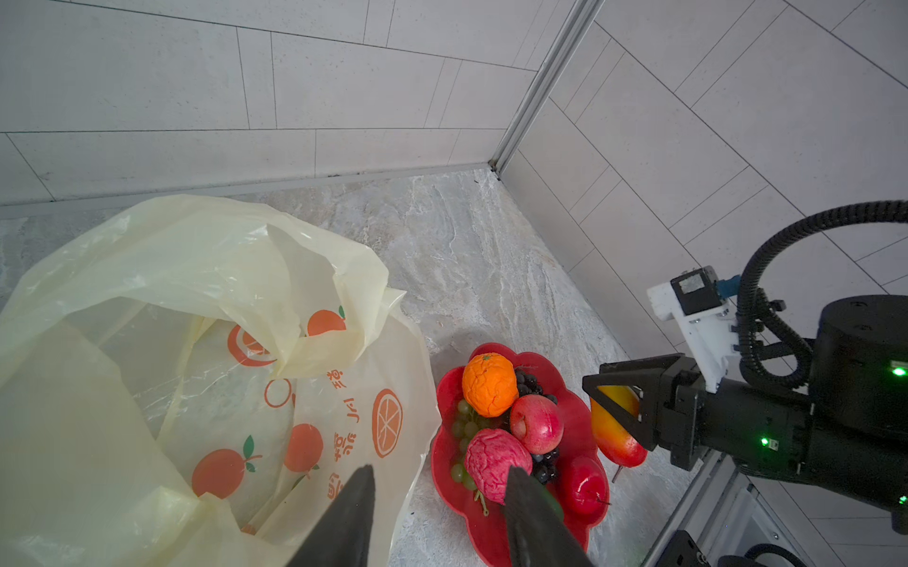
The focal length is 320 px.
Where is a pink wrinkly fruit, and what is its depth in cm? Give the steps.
Pixel: (496, 451)
Endpoints: (476, 484), (516, 439)
Size in pixels = √((516 - 476)² + (484 - 439)²) = 60 px
True size ≈ 6.1 cm
Depth = focal length · true size / size in pixels = 320 · 6.1 / 60 = 32.5 cm
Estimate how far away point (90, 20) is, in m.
0.304
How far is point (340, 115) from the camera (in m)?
0.512
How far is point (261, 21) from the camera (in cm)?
36.9
